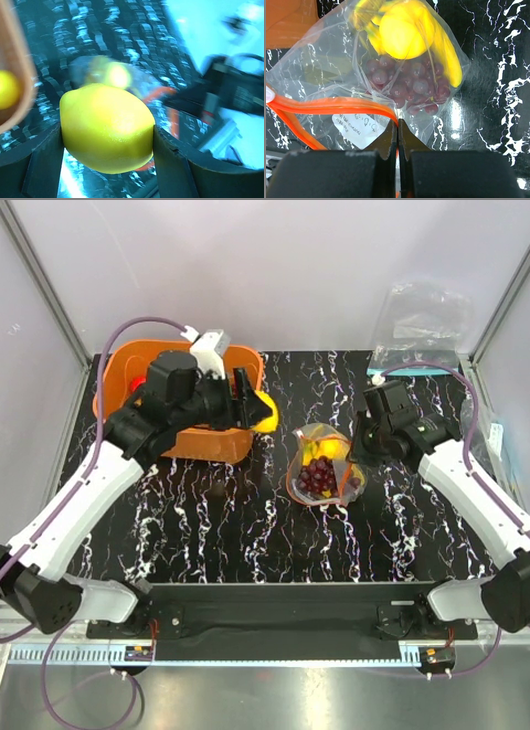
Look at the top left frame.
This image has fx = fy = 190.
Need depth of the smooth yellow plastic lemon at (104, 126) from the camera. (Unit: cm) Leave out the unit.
11.5

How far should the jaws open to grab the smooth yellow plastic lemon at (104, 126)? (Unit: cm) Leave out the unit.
6.3

